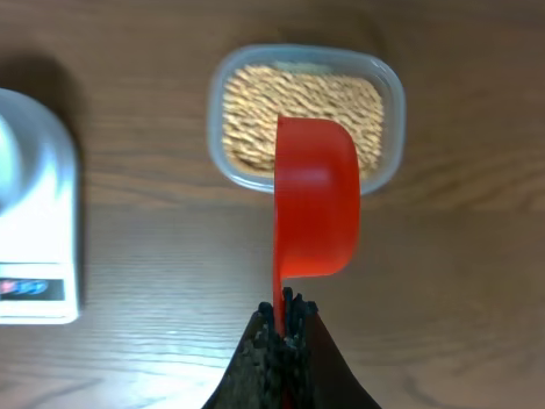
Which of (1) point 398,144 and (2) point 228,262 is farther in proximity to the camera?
(2) point 228,262

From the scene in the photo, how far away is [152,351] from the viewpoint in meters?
0.386

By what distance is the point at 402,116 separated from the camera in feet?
1.029

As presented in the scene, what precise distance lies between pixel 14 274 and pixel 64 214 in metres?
0.075

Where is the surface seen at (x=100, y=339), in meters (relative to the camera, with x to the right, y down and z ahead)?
(-0.174, 0.137, 0.382)

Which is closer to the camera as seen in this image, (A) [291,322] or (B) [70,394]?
(A) [291,322]

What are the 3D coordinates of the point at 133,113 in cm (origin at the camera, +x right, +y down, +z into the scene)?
(-13.8, -9.0, 37.2)

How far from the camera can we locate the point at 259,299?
38.9 cm

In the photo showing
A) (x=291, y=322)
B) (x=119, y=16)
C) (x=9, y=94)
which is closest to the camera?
(x=291, y=322)

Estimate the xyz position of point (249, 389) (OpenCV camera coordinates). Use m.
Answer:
(-0.004, 0.031, 0.063)

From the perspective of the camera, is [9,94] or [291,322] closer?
[291,322]

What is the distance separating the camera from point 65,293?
14.16 inches

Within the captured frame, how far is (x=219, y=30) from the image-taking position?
14.66 inches

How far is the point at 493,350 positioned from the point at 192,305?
32.7cm

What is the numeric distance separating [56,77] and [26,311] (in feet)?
0.751

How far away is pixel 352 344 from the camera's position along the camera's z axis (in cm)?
39.7

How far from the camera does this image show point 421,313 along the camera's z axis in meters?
0.400

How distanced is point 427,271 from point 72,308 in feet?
1.177

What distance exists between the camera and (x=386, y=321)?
398 mm

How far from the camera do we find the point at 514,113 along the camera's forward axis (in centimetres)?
39.2

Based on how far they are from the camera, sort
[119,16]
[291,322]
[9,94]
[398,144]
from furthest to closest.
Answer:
[119,16]
[9,94]
[398,144]
[291,322]

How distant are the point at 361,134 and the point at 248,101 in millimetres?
106

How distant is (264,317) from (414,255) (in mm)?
341
